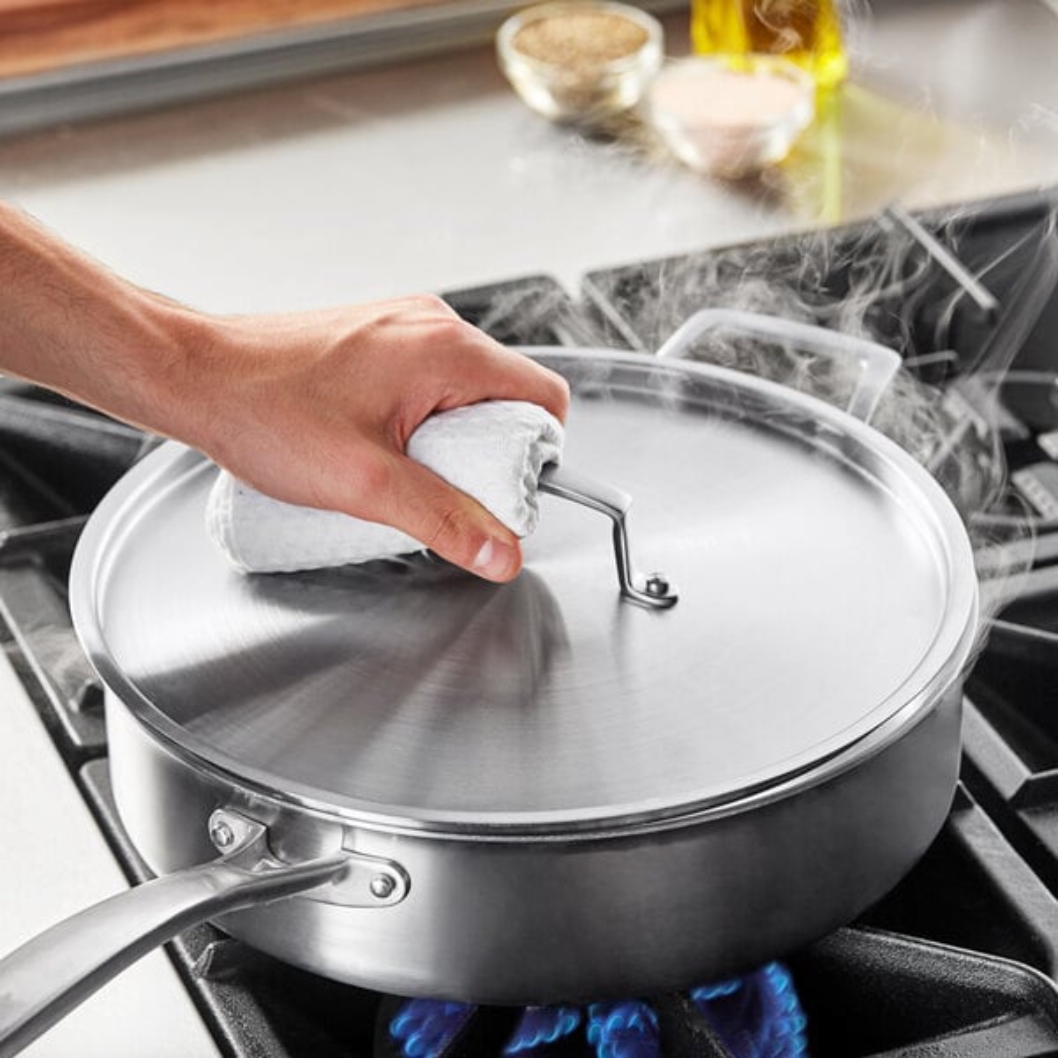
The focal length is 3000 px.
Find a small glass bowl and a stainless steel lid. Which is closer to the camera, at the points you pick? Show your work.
Small glass bowl: pixel (730, 111), depth ~ 143.4 cm
Stainless steel lid: pixel (558, 639), depth ~ 97.2 cm
Compare the depths: 97.2 < 143.4
Closer: stainless steel lid
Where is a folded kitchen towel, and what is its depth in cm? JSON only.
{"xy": [443, 447], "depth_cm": 98.0}
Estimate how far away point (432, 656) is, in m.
0.965
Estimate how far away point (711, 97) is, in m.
1.448
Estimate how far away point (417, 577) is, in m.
1.003
